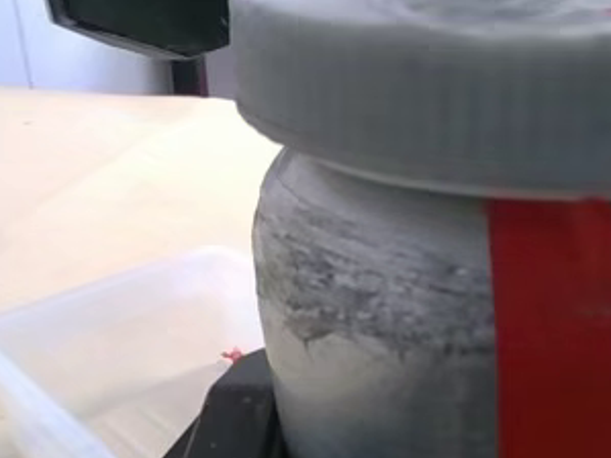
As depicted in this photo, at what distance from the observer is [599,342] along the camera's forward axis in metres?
0.05

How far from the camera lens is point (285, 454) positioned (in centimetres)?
7.2

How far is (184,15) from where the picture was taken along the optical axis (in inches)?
5.22

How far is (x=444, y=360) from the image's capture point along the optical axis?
0.06 m

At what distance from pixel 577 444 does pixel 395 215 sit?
0.070 feet

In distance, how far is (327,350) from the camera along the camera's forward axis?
61 mm

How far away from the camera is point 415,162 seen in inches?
2.17

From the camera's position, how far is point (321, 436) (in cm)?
6.5

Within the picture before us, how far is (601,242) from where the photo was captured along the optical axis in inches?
2.12

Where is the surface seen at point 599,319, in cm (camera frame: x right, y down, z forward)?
(2.0, 0.6, 5.4)

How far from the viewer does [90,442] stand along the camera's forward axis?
0.27 m

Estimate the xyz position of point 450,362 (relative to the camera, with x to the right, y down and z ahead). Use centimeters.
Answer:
(1.0, 0.9, 5.6)

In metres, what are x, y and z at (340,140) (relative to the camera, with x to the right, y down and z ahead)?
(0.003, -0.006, 0.058)

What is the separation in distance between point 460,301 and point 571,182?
1.1cm
